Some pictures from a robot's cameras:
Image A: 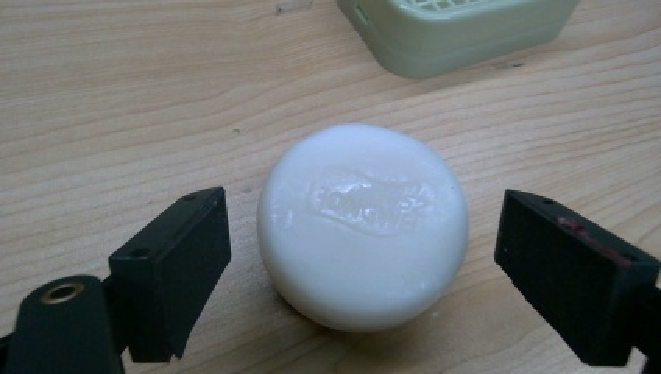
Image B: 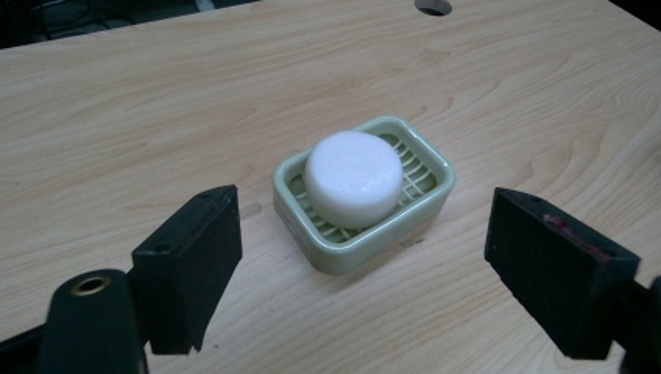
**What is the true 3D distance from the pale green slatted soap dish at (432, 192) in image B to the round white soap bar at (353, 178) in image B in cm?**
6.3

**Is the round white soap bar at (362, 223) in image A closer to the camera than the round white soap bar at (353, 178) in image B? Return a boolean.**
true

